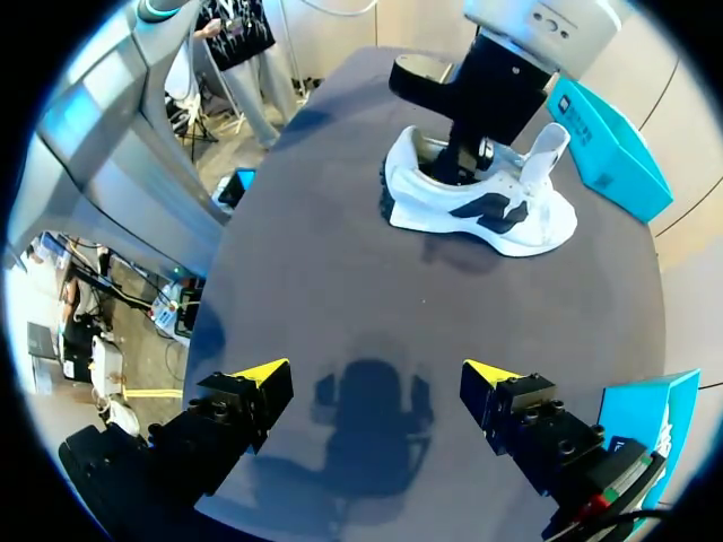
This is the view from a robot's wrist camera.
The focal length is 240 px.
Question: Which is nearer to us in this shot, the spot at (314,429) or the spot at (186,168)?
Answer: The spot at (314,429).

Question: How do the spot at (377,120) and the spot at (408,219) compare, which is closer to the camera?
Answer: The spot at (408,219).

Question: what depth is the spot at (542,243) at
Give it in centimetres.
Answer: Around 25.9 cm.

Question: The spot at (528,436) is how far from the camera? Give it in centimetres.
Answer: Around 5.1 cm.

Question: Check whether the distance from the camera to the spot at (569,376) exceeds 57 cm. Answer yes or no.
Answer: No.

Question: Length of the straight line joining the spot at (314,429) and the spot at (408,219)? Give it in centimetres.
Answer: Around 27.9 cm.

